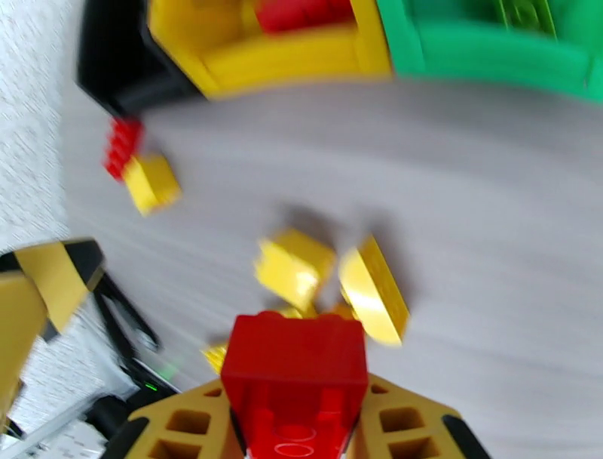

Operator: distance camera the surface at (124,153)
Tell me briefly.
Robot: The depth is 271mm.
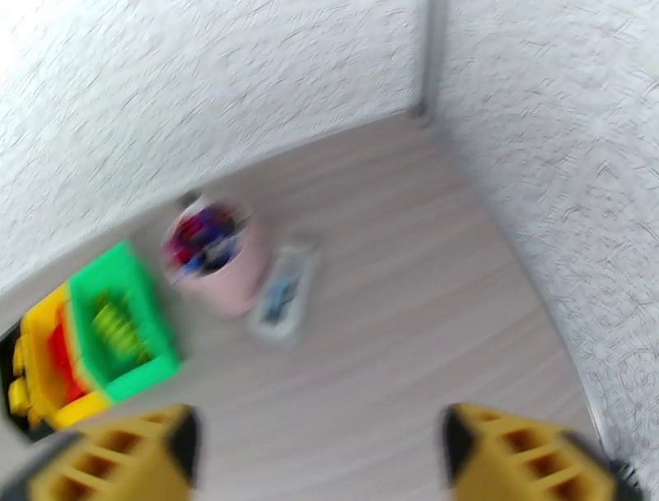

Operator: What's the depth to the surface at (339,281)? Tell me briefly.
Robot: The surface at (339,281) sits about 434mm away.
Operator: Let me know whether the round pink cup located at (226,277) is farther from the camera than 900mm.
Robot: No
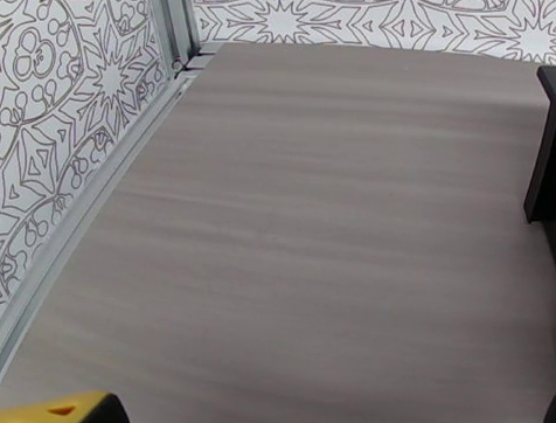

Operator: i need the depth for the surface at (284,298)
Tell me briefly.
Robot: The camera is 237mm from the surface at (284,298).
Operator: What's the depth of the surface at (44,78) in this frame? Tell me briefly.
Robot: Its depth is about 330mm.
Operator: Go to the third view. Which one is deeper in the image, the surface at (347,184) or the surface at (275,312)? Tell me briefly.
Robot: That's the surface at (347,184).
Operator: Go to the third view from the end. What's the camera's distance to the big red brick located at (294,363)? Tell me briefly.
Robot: About 62mm from the camera.
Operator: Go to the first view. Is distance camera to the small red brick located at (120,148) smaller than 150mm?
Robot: No
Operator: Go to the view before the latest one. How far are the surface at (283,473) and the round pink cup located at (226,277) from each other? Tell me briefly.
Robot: 232mm or so.
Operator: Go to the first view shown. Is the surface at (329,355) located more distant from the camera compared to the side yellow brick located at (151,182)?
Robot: No
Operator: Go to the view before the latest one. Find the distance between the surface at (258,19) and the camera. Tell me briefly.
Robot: 368mm from the camera.
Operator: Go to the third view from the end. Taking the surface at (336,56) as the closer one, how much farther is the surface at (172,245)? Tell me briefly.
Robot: The surface at (172,245) is farther by 161mm.
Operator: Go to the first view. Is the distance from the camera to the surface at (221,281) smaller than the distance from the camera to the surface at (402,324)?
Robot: No
